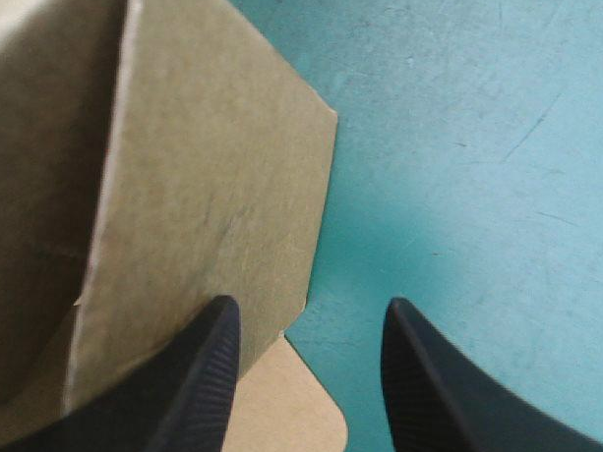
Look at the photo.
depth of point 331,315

About 0.25 m

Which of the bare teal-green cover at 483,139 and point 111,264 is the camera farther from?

The bare teal-green cover at 483,139

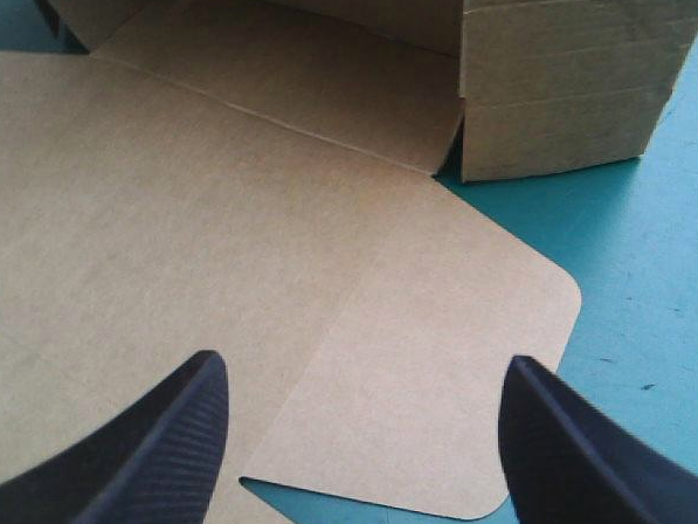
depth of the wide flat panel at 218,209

About 0.32 m

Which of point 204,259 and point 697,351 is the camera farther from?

Point 204,259

